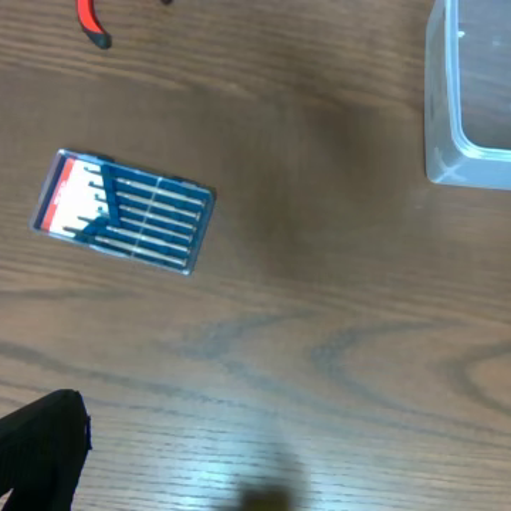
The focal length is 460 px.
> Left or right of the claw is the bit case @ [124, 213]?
left
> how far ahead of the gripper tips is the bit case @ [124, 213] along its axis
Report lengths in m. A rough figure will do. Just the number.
0.28
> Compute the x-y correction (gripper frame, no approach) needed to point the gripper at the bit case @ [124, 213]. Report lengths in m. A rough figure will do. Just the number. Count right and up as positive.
-0.15, -0.06
